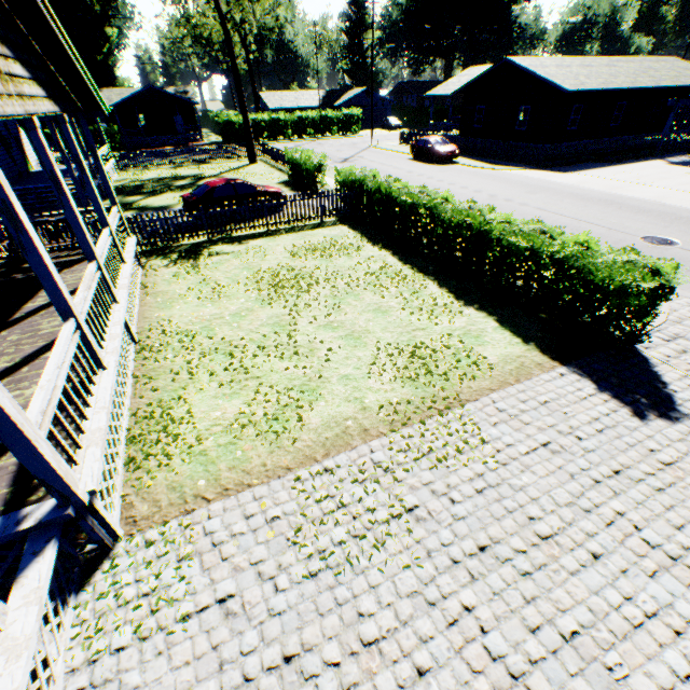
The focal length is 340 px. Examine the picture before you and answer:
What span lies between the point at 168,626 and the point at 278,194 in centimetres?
1699

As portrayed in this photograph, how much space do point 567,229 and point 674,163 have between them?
19833 mm

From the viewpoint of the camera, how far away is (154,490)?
5074 millimetres

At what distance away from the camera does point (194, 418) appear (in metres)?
6.20

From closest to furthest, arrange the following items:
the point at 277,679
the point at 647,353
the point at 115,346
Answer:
1. the point at 277,679
2. the point at 115,346
3. the point at 647,353

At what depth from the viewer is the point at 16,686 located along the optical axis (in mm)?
2691

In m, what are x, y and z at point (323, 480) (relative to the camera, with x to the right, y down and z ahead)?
(-0.31, 2.01, 5.11)

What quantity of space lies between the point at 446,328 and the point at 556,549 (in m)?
5.01

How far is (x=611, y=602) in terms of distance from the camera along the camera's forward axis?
3.79m

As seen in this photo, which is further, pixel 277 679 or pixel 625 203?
pixel 625 203

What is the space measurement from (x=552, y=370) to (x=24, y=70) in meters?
10.9

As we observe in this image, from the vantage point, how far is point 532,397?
6.35 m

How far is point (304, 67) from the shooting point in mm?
79250

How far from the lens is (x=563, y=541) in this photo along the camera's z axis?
4309 millimetres

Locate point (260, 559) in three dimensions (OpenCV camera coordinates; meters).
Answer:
(-1.05, 2.64, 4.26)

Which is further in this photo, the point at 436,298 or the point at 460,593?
the point at 436,298

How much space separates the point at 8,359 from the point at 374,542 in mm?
6989

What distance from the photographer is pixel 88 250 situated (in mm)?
6828

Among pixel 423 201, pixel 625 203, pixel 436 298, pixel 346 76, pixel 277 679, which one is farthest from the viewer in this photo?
pixel 346 76

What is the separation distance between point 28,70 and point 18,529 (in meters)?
7.47

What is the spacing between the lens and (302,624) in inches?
146

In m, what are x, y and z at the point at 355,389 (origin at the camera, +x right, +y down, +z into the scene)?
(0.20, 0.87, 6.67)

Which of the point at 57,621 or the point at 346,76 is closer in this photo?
the point at 57,621
